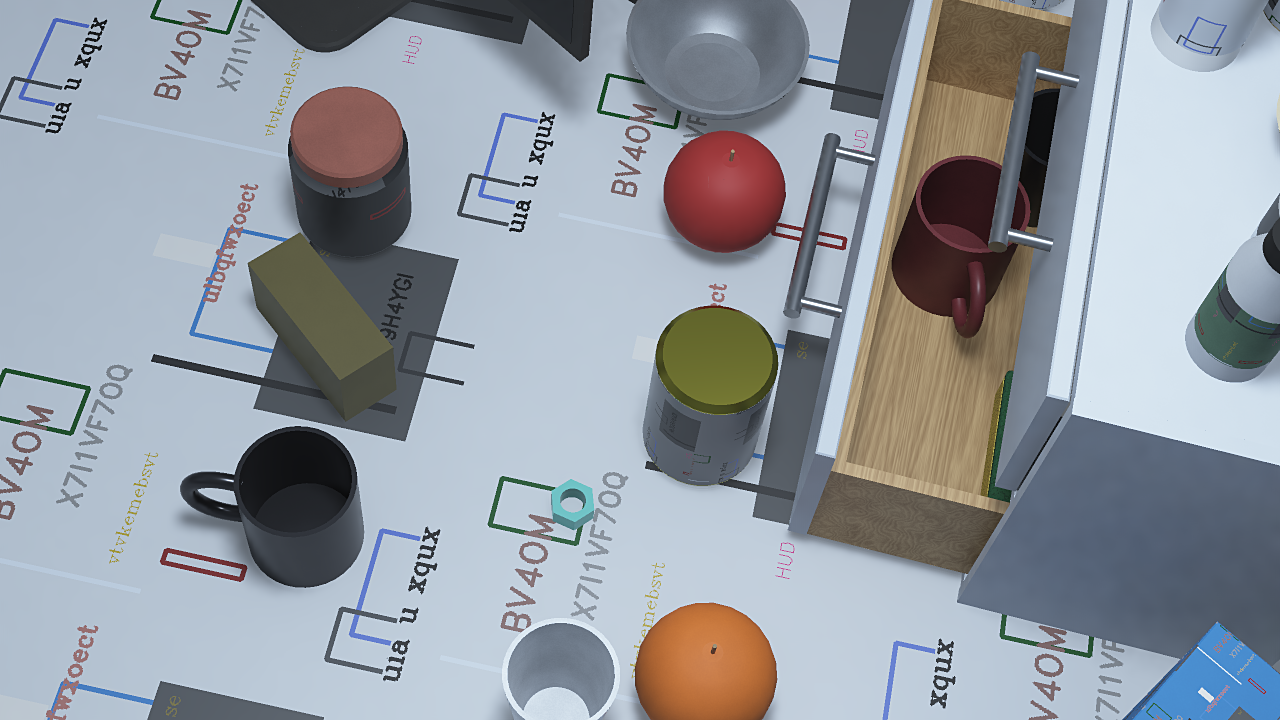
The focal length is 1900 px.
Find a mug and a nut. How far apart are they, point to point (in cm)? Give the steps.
Mug: at (962, 221), depth ≈ 129.9 cm
Nut: at (574, 492), depth ≈ 119.9 cm
Gap in the image plane ≈ 31.6 cm
Depth gap = 129.9 - 119.9 = 10.0 cm
Distance = √(gap in the image plane² + depth gap²) = √(31.6² + 10.0²) = 33.1 cm
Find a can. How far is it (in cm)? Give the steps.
Location: (708, 394)
Edge pixels: (650, 385), (767, 406)
Size in the image = √((767 - 650)² + (406 - 385)²) = 119 px
True size ≈ 7.1 cm
Distance = focal length × true size / size in the image = 1900 × 7.1 / 119 = 113.4 cm
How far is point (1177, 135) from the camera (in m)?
1.048
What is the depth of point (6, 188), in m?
1.282
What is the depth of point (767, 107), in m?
1.318
